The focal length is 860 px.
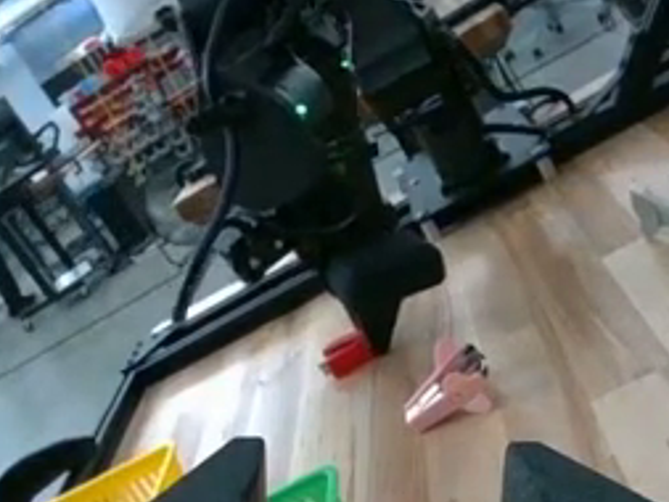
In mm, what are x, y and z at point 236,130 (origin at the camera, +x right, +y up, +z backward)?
(-52, 62, -458)

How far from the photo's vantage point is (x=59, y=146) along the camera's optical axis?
4.726 meters

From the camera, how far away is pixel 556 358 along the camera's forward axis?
0.482m

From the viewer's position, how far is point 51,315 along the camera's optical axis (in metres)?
4.719

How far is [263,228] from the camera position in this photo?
538mm

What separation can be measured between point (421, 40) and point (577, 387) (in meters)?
0.338

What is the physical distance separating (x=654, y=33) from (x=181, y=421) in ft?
1.676

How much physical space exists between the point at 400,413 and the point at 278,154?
17.7cm

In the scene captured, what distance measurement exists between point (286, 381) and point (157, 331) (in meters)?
0.296

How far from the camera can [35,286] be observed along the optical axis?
15.552 ft

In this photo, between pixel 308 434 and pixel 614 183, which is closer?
pixel 308 434

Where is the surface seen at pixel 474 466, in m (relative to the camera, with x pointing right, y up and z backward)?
(0.072, -0.111, -0.432)

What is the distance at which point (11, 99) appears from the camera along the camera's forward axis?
4.831 meters

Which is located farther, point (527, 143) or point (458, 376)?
point (527, 143)

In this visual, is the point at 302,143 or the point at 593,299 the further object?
the point at 593,299

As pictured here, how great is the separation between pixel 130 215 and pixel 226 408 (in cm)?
417.4

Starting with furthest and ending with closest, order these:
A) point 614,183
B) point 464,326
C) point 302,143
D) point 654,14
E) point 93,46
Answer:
point 93,46 → point 654,14 → point 614,183 → point 464,326 → point 302,143

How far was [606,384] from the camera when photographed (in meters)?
0.433

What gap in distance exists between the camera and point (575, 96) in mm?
820

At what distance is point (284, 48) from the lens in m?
0.493

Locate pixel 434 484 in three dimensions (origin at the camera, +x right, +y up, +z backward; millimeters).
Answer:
(52, -122, -436)

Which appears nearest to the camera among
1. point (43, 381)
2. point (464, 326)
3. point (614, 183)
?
point (464, 326)

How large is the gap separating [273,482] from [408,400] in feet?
0.325
